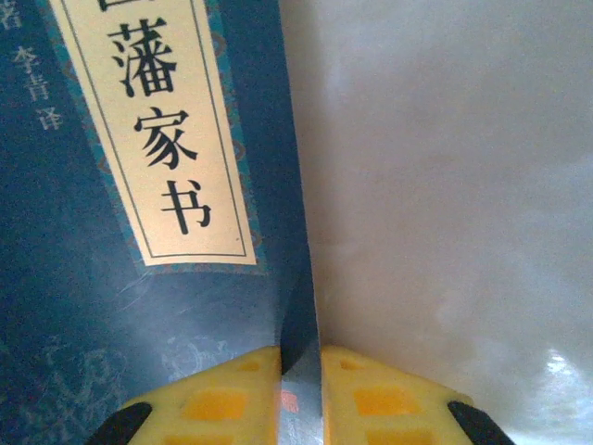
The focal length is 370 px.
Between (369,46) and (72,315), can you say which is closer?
(369,46)

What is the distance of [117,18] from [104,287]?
7.3 cm

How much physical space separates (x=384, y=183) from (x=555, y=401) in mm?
54

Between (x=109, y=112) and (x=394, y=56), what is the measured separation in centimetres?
6.5

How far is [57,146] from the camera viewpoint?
96 mm

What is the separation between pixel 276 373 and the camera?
0.253ft

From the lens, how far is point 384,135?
0.067m

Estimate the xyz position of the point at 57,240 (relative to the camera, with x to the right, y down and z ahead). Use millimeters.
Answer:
(-72, 4, 109)

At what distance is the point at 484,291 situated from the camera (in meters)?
0.069

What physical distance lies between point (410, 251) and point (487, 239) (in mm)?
14

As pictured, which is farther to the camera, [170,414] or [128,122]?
[128,122]

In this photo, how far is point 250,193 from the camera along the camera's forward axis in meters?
0.079

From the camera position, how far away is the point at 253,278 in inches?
3.42

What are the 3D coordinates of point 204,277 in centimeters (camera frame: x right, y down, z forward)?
(-2.3, 1.3, 9.3)

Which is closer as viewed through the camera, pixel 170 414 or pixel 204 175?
pixel 170 414

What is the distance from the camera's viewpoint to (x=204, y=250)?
90 millimetres

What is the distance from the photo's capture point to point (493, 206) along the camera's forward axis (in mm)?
62
